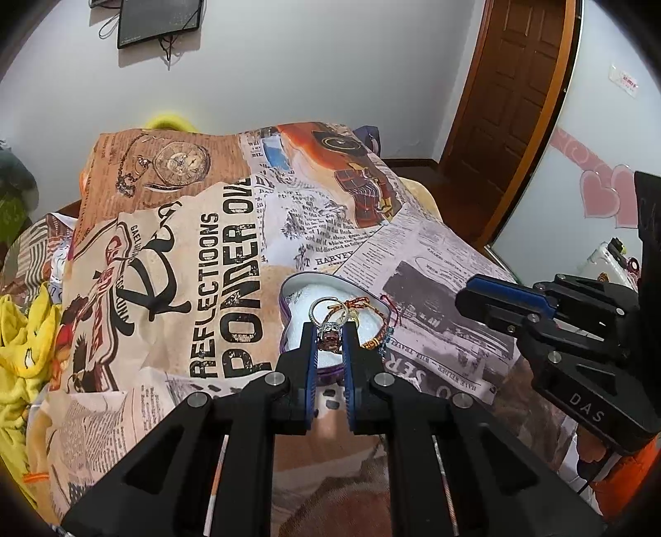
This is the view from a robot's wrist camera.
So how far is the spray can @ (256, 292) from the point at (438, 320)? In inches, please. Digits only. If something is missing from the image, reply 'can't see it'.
can't see it

At which pixel can you see the wooden door, and how far away, in inches? If something is missing from the image, reply 'can't see it'.
(508, 103), 46.7 inches

Between the point at (130, 350) and the point at (484, 100), which is further from where the shot was taken?
point at (484, 100)

Give me the depth of the bedspread @ (215, 256). In inches, please. Digits only. If something is missing from the image, reply 'can't see it'.
10.3

How far away from the viewer does the point at (184, 295) sit? In inches, please. Digits only.
8.8

how far away is the purple heart-shaped tin from the camera in this shot
In inches, please. Digits only. If something is missing from the image, reply 'can't see it'.
9.1

